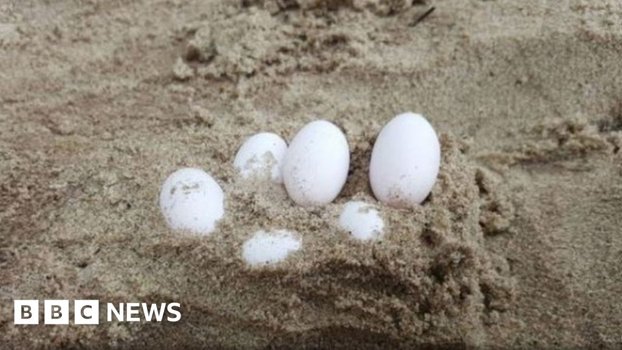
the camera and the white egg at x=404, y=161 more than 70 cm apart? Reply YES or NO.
NO

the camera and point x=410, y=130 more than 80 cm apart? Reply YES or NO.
NO

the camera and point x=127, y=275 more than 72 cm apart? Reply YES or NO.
NO

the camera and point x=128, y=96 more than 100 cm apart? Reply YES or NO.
NO

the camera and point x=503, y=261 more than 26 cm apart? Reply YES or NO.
YES

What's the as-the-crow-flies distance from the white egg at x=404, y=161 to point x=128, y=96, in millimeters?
129

